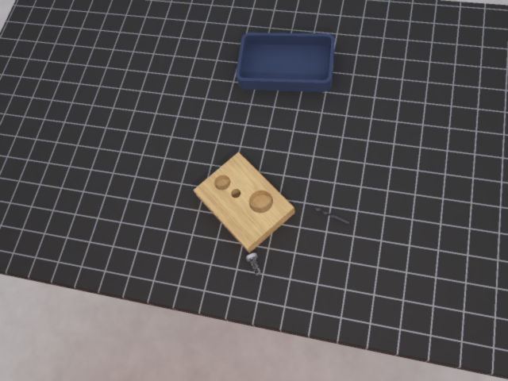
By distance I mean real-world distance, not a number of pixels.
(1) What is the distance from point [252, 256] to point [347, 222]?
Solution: about 0.166 meters
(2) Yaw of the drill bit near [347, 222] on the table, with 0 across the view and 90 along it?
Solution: about 28°
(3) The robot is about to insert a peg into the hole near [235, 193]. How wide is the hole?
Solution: about 0.017 meters
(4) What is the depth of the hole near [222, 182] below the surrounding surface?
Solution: about 0.018 meters
